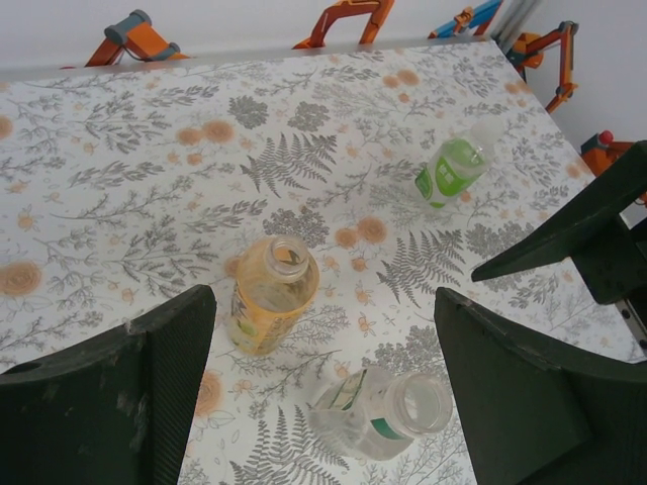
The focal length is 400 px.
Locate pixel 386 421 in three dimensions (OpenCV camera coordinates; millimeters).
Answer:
(46, 121, 268)

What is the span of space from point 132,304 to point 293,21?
0.509 metres

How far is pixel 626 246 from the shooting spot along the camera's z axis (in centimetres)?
23.6

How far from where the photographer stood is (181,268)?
45.2 cm

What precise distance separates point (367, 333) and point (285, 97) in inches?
14.73

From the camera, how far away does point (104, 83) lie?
1.763 ft

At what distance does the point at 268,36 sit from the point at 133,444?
2.244ft

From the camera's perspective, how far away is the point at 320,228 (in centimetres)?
52.0

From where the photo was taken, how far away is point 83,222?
44.8 centimetres

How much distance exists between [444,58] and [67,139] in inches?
25.63

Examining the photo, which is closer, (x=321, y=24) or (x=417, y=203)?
(x=417, y=203)

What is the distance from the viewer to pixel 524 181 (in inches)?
25.77

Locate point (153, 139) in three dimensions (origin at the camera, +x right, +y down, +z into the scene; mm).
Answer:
(-219, -136, 517)

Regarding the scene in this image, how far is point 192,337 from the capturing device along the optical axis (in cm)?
12.7

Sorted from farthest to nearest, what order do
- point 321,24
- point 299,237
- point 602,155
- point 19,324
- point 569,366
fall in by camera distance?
1. point 602,155
2. point 321,24
3. point 299,237
4. point 19,324
5. point 569,366

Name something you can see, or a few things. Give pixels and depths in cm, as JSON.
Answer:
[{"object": "green-tinted bottle", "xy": [452, 169], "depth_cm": 49.3}, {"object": "slim colourless bottle", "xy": [379, 409], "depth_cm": 27.4}, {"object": "tall yellow-orange bottle", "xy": [267, 293], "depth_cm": 27.5}]

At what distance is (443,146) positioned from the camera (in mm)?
503

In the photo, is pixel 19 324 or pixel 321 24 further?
pixel 321 24
